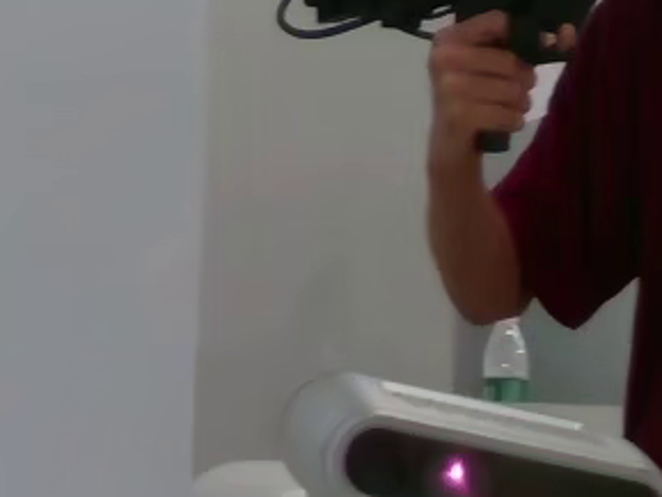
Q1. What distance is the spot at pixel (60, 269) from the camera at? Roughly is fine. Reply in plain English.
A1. 0.9 metres or so.

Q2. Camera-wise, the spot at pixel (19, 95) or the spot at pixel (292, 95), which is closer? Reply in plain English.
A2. The spot at pixel (19, 95), by the look of it.

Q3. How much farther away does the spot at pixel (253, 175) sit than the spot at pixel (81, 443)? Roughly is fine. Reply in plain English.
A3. My estimate is 1.2 metres.

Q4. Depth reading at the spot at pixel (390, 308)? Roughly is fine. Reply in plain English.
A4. Looks like 2.1 metres.

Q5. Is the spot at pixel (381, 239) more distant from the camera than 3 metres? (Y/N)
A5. N

